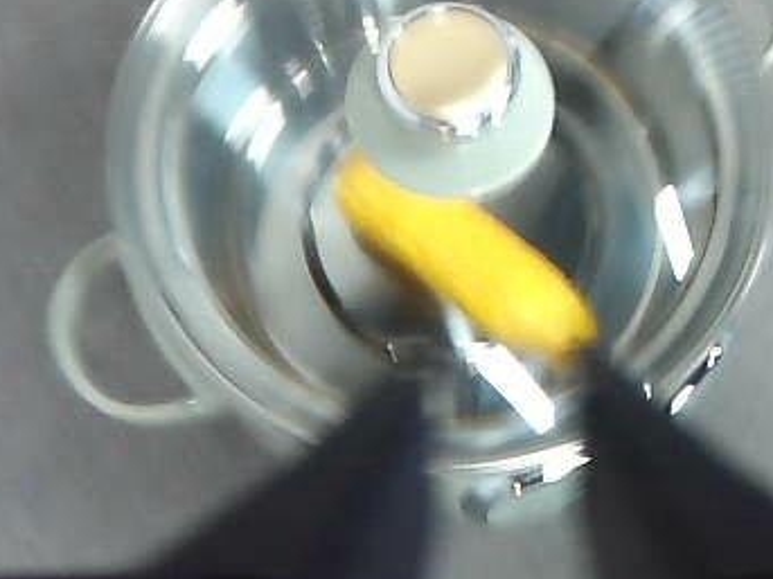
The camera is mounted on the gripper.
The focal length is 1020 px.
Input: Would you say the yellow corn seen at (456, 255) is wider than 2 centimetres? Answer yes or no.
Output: yes
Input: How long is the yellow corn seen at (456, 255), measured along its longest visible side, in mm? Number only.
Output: 124
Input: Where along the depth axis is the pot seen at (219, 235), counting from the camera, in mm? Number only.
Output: 394
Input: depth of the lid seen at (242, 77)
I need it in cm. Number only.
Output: 40.6
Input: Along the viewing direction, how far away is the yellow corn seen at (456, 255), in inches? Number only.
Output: 16.2
